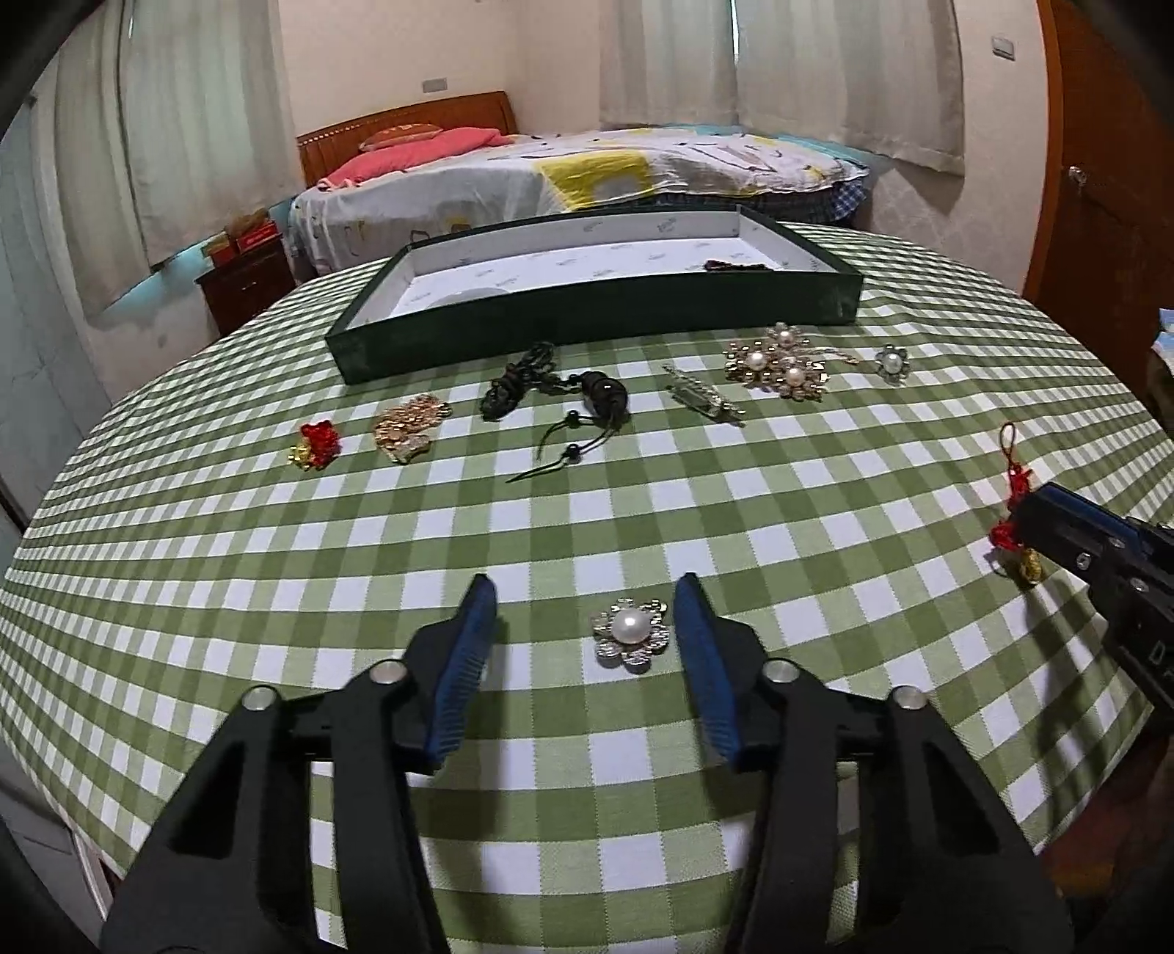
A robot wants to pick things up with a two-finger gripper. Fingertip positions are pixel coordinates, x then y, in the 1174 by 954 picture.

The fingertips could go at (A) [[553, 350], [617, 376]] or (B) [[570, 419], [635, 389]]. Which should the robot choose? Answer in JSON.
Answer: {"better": "B", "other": "misses"}

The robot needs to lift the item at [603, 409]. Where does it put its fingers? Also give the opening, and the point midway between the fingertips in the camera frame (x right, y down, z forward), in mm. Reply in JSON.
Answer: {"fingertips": [[566, 420], [629, 385]], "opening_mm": 37, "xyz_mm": [5, -32, 196]}

